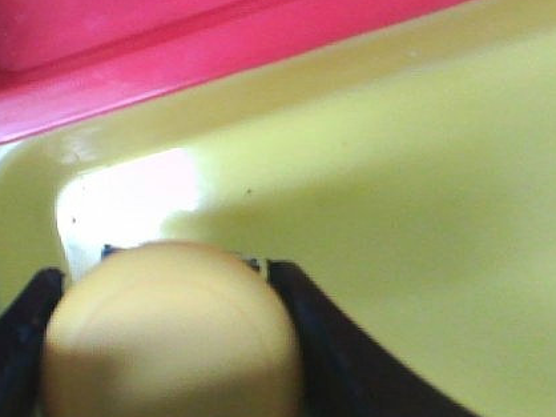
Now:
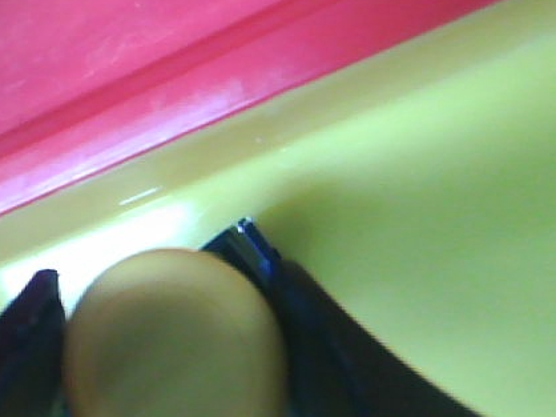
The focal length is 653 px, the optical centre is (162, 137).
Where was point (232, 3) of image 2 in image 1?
out of view
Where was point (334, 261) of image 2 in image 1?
[450, 178]
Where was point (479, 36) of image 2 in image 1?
out of view
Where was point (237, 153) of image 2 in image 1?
[380, 68]
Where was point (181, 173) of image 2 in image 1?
[327, 81]
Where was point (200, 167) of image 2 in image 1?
[344, 77]
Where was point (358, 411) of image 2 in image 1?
on the gripper
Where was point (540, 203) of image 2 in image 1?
out of view
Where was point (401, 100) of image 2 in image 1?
[526, 38]
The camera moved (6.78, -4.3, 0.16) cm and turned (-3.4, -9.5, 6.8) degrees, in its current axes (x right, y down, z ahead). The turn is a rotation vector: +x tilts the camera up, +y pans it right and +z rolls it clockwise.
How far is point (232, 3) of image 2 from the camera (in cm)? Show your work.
Same point in image 1: out of view, so can't triangulate
Estimated depth ≈ 17.5 cm
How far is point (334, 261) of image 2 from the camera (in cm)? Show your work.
Same point in image 1: (450, 178)
Lens distortion: small
Without the rotation = (450, 178) rotated by (3.4, 9.5, -6.8) degrees = (591, 97)
Disparity in x = 591 - 334 = 257 px
Pixels from centre = 591 - 162 = 429 px
Depth = (focal length · move right - pixels from centre · move ahead) / disparity = (653 · 6.78 - 429 · 0.16) / 257 = (4427.34 - 68.64) / 257 = 4358.7 / 257 = 17.0 cm
